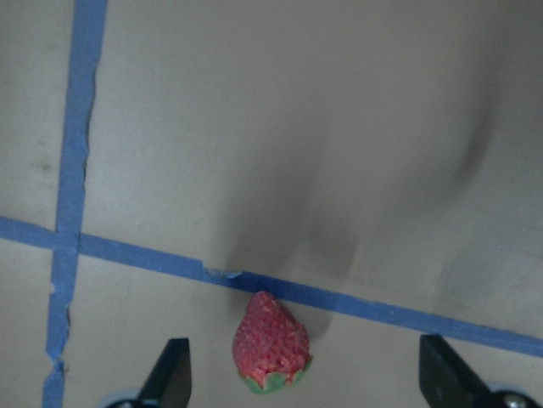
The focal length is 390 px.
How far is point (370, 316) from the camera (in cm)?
17.1
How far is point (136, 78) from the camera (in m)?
0.132
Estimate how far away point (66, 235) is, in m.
0.154
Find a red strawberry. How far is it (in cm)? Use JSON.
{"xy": [270, 348], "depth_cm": 14.5}
